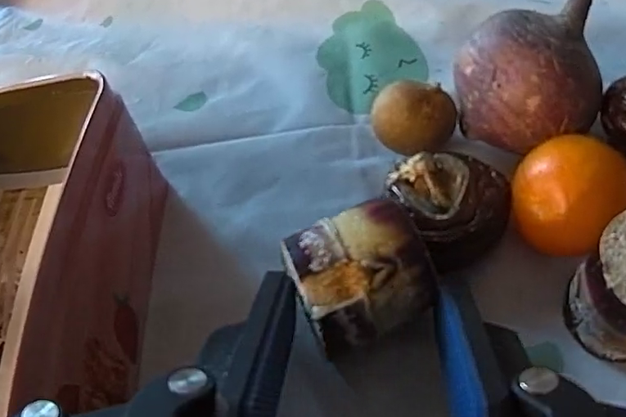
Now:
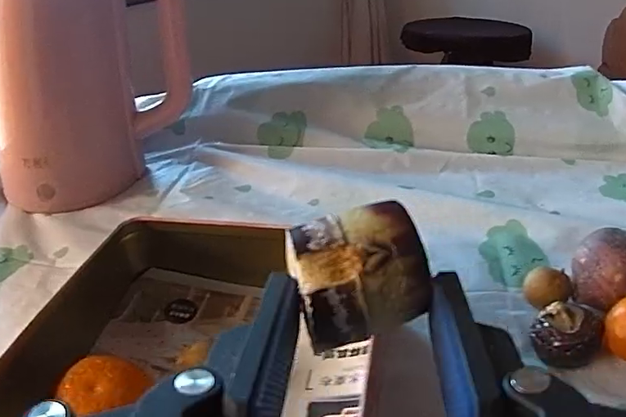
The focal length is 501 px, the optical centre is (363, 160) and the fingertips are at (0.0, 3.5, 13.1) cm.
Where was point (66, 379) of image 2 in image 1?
out of view
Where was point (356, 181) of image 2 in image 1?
out of view
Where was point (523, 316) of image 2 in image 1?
[374, 168]
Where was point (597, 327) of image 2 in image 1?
[497, 201]
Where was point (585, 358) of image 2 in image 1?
[479, 251]
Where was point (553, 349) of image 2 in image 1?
[419, 238]
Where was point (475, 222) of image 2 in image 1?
[316, 11]
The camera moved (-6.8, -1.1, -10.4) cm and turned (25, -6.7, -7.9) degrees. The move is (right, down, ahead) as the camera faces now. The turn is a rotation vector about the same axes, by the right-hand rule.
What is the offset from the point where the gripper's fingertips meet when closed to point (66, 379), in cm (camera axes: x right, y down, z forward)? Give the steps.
Same point in image 1: out of view, so can't triangulate
Depth by eye ~ 15.9 cm
Right of the camera ~ -11.7 cm
Down from the camera ~ 8.7 cm
From the fingertips = (right, down, depth) - fingertips = (-11.7, 8.7, 15.9) - (0.0, 3.5, 13.1) = (-11.7, 5.2, 2.8) cm
Between the fingers? no
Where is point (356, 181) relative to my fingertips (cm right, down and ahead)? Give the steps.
Same point in image 1: out of view, so can't triangulate
Depth by eye ~ 37.8 cm
Right of the camera = (x - centre x) * depth / focal length = (356 - 363) * 37.8 / 501 = -0.5 cm
Down from the camera = (y - centre y) * depth / focal length = (181 - 160) * 37.8 / 501 = 1.6 cm
From the fingertips = (right, down, depth) - fingertips = (-0.5, 1.6, 37.8) - (0.0, 3.5, 13.1) = (-0.5, -1.9, 24.7) cm
Between the fingers? no
